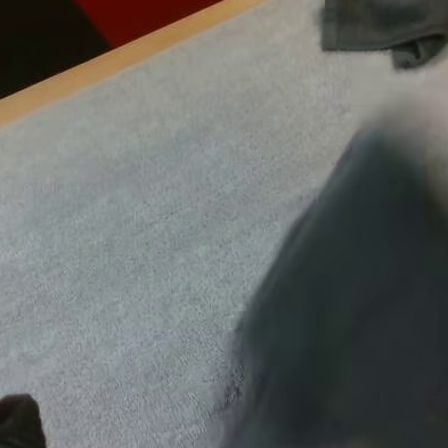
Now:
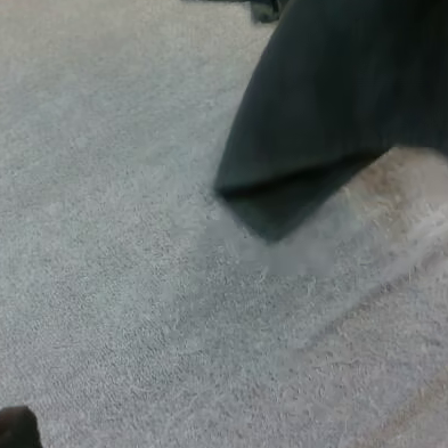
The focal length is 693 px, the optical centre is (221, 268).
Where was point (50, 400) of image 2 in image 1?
[199, 430]
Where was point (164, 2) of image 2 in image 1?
[307, 55]
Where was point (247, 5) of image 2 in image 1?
[389, 52]
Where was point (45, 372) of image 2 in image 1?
[194, 403]
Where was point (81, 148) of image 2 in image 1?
[228, 195]
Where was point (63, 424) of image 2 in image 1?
out of view
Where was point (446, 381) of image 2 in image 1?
out of view
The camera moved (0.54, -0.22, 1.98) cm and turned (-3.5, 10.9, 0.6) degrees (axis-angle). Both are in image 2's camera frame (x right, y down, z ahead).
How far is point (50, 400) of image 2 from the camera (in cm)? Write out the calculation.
Same point in image 1: (199, 430)
Lens distortion: small
Without the rotation = (199, 430) rotated by (3.5, -10.9, -0.6) degrees = (67, 390)
Disparity in x = 67 - 50 = 17 px
Pixels from centre = 67 - 221 = -154 px
Depth = (focal length * move right - pixels from centre * move ahead) / disparity = (693 * 0.54 - (-154) * 1.98) / 17 = (374.22 - (-304.92)) / 17 = 679.14 / 17 = 39.9 cm
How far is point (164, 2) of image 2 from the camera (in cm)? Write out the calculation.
Same point in image 1: (307, 55)
Lens distortion: small
Without the rotation = (307, 55) rotated by (3.5, -10.9, -0.6) degrees = (173, 9)
Disparity in x = 173 - 164 = 9 px, too small to triangulate
Estimated depth ~ 61.3 cm
